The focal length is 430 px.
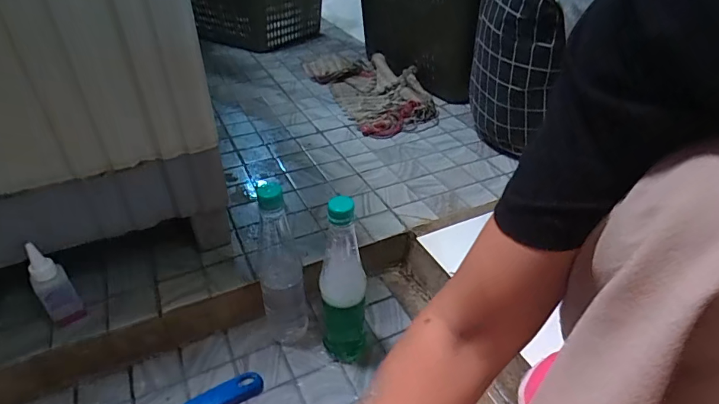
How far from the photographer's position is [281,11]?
1.462 meters

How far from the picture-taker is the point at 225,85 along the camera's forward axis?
1.287 metres

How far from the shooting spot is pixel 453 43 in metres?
1.110

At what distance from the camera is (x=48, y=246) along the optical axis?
57.0cm

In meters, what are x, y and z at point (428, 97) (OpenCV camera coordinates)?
(0.173, -0.262, 1.090)

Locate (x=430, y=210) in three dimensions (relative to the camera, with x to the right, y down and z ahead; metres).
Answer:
(0.126, 0.015, 0.777)

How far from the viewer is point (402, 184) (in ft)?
2.778

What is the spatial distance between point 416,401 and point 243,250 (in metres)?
0.453

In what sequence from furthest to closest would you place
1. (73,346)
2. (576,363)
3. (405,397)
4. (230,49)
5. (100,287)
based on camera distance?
(230,49), (100,287), (73,346), (405,397), (576,363)

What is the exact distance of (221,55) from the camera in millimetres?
1479

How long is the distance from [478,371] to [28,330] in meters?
0.589

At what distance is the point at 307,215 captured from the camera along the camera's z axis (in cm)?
77.0

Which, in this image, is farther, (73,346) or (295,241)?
(295,241)

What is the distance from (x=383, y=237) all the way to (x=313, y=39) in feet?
3.634

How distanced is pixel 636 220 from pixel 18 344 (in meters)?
0.700

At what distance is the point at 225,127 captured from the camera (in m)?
1.070

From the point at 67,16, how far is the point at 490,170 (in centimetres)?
72.8

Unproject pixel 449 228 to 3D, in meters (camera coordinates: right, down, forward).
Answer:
(0.154, 0.045, 0.744)

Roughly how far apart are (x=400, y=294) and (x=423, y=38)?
0.668 meters

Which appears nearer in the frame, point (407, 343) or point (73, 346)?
point (407, 343)

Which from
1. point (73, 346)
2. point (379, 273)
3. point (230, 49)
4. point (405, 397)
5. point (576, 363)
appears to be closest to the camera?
point (576, 363)

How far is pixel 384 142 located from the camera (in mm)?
983

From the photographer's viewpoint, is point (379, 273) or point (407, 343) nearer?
point (407, 343)
